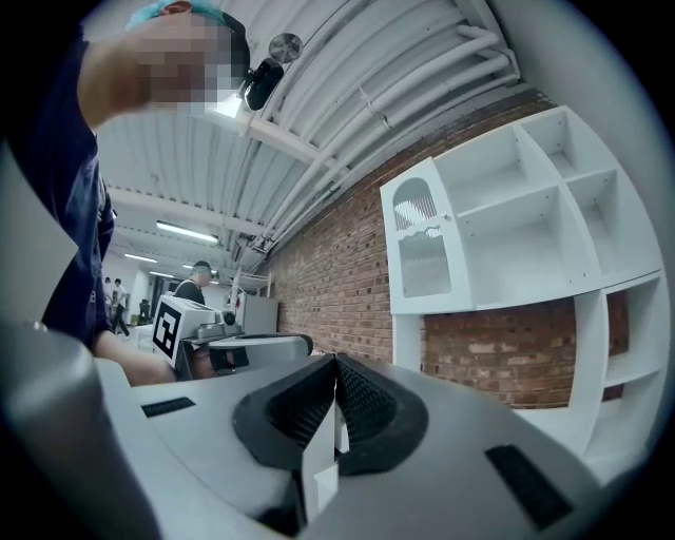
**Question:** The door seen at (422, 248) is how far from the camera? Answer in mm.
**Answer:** 566

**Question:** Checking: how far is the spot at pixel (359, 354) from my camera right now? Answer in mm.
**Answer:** 1093

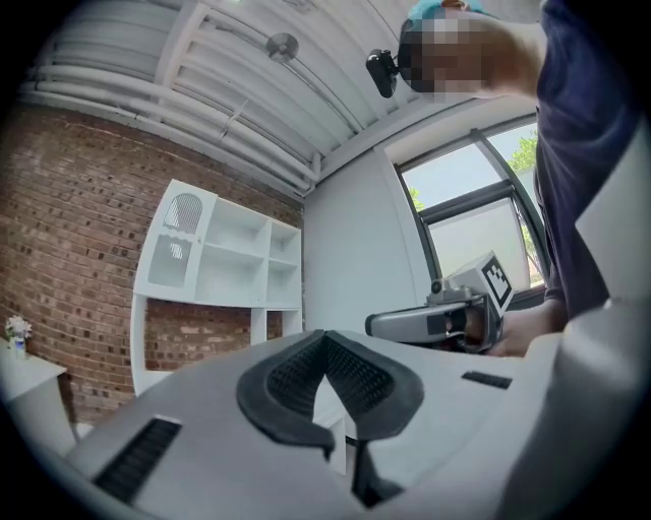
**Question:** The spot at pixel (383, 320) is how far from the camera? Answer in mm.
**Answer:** 138

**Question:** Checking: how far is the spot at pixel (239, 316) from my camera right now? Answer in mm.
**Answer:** 1021

